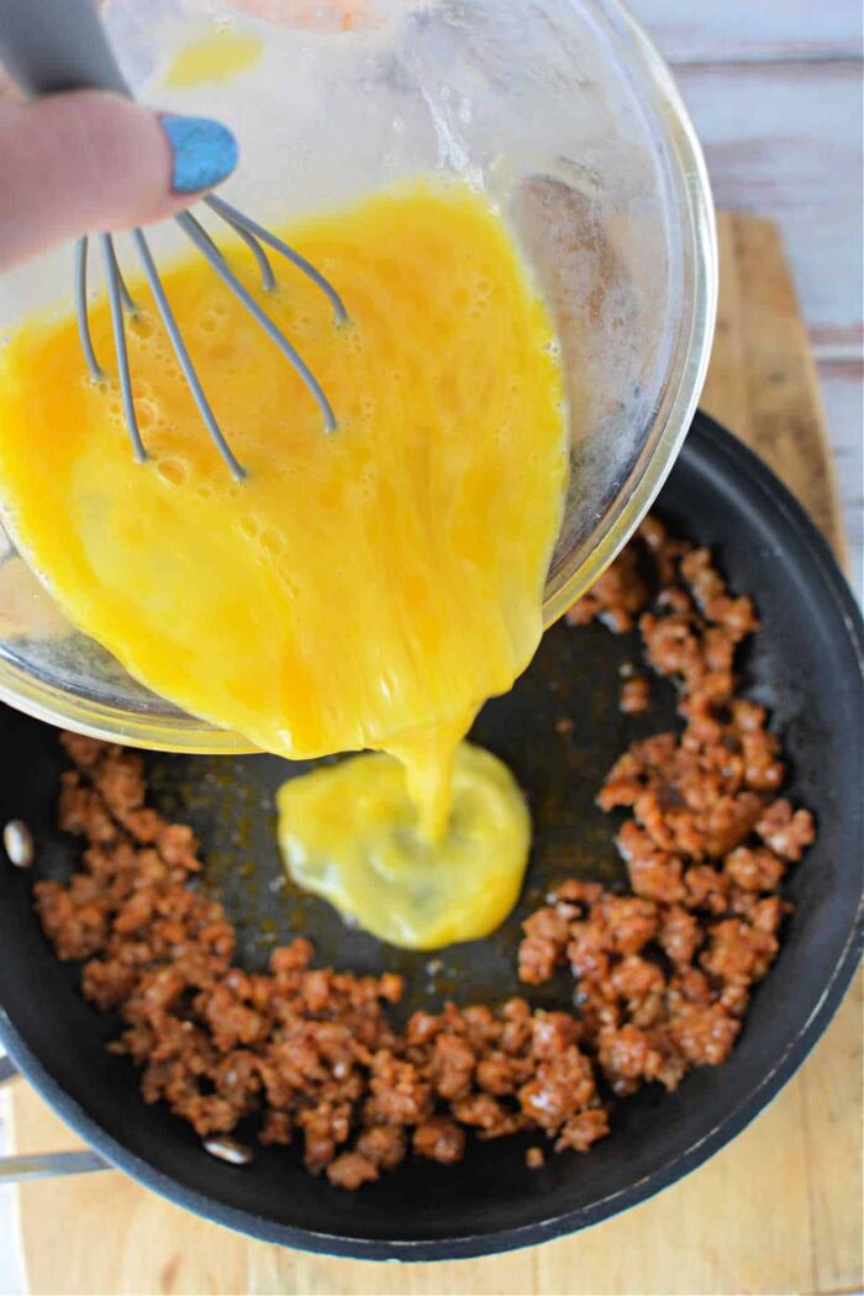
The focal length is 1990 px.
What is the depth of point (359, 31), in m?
0.489
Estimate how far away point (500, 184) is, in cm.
50.6
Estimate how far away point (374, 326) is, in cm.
49.6
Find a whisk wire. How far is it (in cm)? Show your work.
Pixel: (184, 354)
Edges: (132, 232), (236, 478)
Size in pixels = sqrt((236 - 132)**2 + (478 - 232)**2) = 267 px
Physical size ~ 6.0 cm
Distance from the camera = focal length * physical size / size in pixels = 1990 * 6.0 / 267 = 44.7 cm
